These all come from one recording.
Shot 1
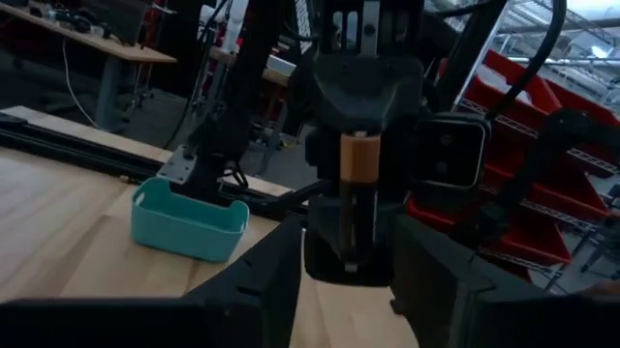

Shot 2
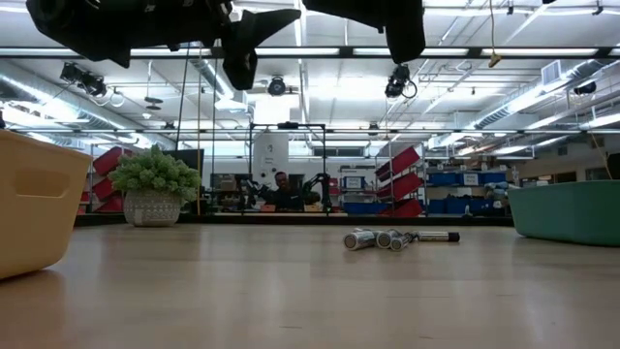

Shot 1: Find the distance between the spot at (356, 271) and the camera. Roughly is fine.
212 millimetres.

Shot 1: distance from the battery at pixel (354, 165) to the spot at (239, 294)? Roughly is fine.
67 millimetres.

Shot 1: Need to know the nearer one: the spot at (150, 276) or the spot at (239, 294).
The spot at (239, 294).

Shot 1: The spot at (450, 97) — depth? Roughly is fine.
571 millimetres.

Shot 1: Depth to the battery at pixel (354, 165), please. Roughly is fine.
112 millimetres.

